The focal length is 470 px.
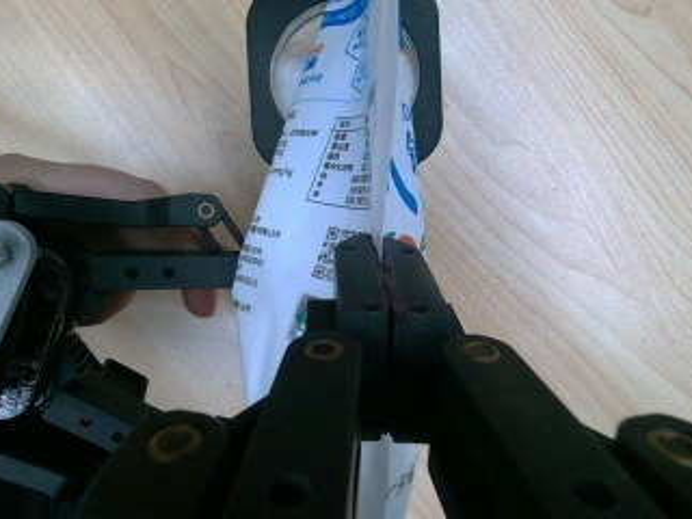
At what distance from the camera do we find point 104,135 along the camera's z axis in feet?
0.85

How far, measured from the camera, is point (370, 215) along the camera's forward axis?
129 mm

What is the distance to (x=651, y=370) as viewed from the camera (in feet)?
0.91

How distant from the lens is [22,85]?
25.7 centimetres

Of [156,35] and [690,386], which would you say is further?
[690,386]

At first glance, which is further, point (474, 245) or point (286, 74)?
point (474, 245)

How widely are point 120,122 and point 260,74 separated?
12.4cm

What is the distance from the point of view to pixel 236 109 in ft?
0.85

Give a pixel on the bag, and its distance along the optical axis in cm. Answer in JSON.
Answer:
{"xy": [331, 171], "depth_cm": 14.1}

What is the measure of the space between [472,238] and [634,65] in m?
0.13

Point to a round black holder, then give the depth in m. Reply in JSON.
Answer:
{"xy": [427, 74], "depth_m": 0.180}

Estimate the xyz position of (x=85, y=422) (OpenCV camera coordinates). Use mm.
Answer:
(-73, 45, 128)

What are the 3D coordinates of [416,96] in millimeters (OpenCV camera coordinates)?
(27, -63, 181)

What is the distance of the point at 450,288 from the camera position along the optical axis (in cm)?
27.1

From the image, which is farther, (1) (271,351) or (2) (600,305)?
(2) (600,305)

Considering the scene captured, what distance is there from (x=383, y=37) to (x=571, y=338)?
0.22m

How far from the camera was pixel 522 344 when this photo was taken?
27.4cm

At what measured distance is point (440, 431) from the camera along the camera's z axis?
0.08 metres

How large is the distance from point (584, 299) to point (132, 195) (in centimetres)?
24.3
